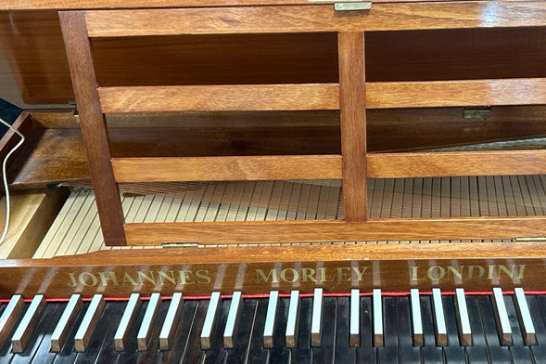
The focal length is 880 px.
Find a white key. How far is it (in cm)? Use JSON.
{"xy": [27, 324], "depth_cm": 98.5}
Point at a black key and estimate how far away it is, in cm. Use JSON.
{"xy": [280, 350], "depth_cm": 97.1}
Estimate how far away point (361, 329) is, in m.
0.99
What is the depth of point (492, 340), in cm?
96.9
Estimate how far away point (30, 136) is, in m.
1.28
